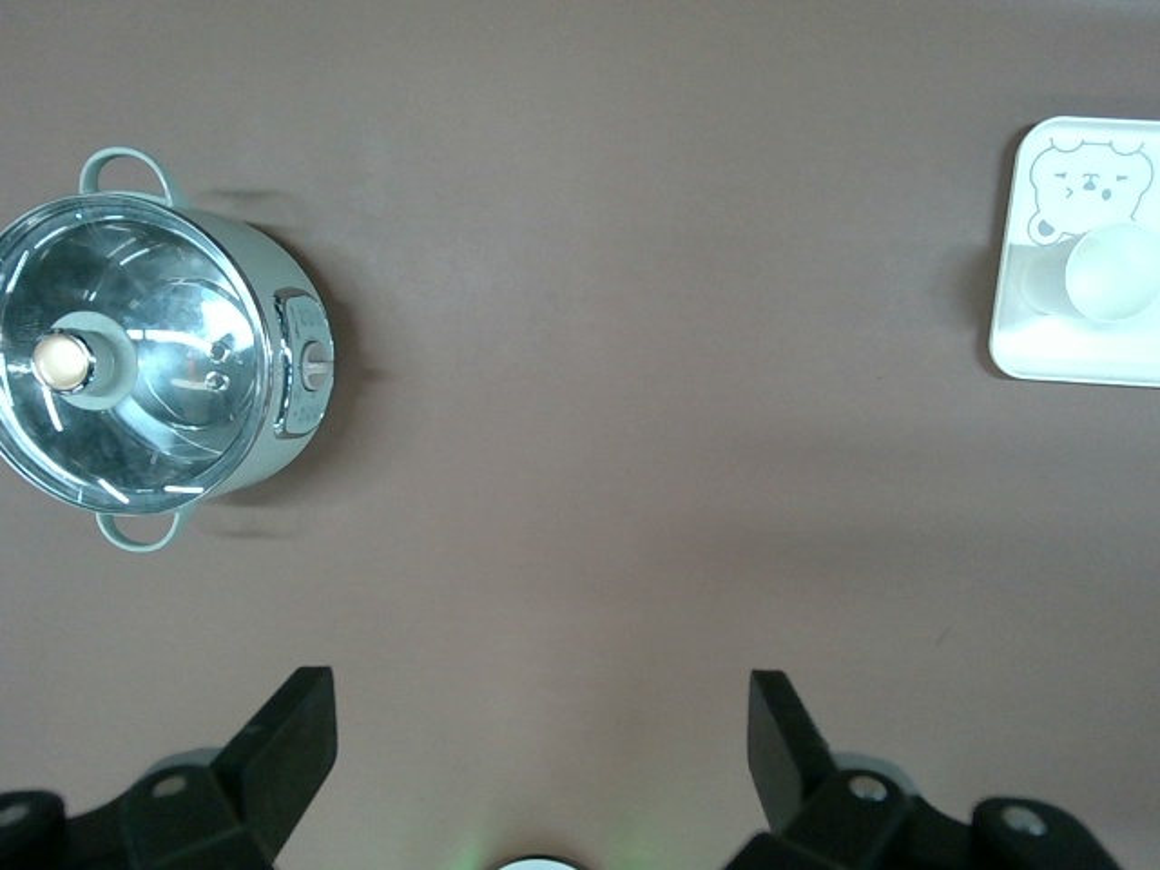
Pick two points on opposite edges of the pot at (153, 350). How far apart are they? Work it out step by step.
Actual span ≈ 26.0 cm
Opposite edges: (43, 490), (240, 221)
Apparent span = √((240 - 43)² + (490 - 221)²) = 333 px
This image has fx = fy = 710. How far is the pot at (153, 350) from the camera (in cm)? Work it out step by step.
Depth = focal length × actual span / apparent span = 710 × 26.0 / 333 = 55.4 cm
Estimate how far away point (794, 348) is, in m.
0.636
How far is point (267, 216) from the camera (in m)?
0.640
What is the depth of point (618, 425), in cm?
65.3
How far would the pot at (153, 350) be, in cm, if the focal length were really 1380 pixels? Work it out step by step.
Depth = focal length × actual span / apparent span = 1380 × 26.0 / 333 = 107.7 cm
